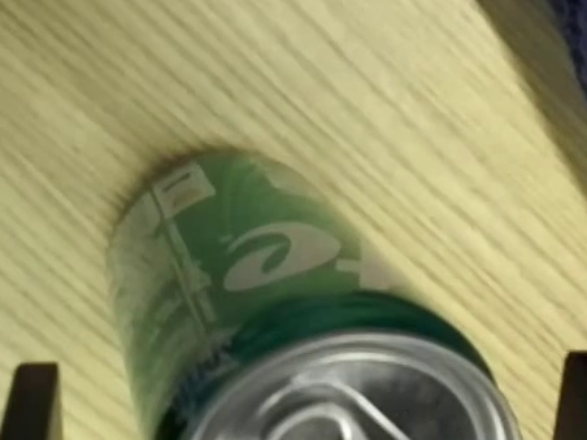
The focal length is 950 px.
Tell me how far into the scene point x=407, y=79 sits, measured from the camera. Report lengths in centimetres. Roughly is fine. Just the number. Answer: 24
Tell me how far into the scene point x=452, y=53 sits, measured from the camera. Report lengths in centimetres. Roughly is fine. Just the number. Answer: 24
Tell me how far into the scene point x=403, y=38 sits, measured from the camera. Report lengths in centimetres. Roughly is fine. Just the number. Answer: 23
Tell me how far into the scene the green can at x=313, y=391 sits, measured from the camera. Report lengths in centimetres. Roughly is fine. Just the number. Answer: 14
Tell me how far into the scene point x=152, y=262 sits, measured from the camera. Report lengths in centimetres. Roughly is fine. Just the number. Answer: 18
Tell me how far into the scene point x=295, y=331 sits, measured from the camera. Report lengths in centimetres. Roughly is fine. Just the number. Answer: 14
